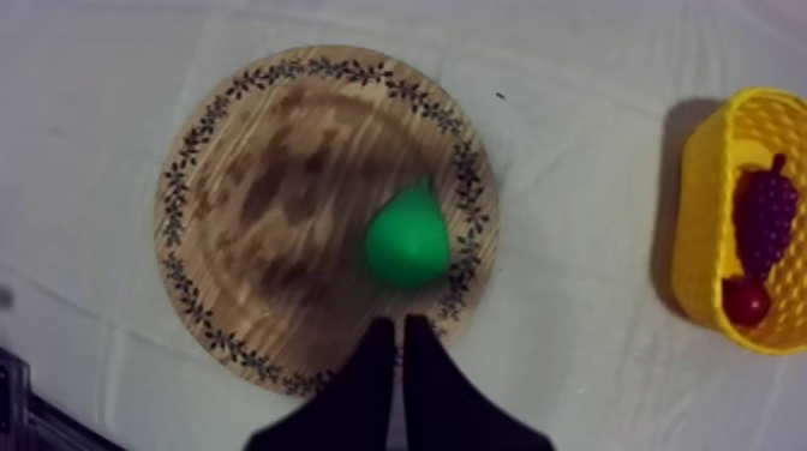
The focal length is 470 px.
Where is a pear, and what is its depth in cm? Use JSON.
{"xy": [408, 240], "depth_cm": 32.8}
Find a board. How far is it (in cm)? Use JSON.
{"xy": [258, 180], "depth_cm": 38.7}
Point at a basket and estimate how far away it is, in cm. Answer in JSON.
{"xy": [694, 258], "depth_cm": 32.5}
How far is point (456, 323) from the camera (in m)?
0.368
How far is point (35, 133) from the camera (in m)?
0.390
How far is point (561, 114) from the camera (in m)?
0.395
